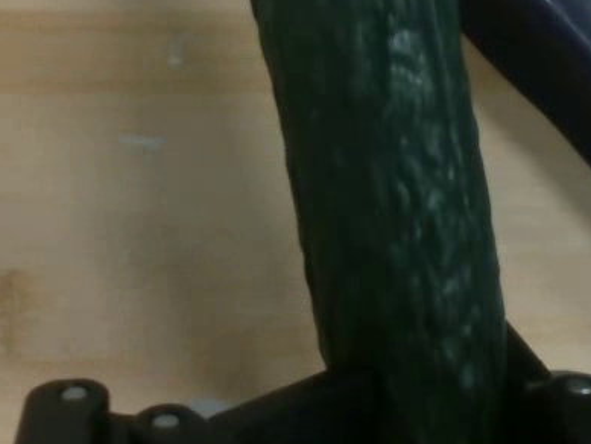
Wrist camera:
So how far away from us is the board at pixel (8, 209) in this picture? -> 0.229 m.
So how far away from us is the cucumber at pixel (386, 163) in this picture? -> 0.147 m.
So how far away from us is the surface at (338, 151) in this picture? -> 0.149 m.
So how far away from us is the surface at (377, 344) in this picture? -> 0.153 m.
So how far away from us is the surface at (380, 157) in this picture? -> 0.146 m.
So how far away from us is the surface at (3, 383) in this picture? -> 0.220 m.
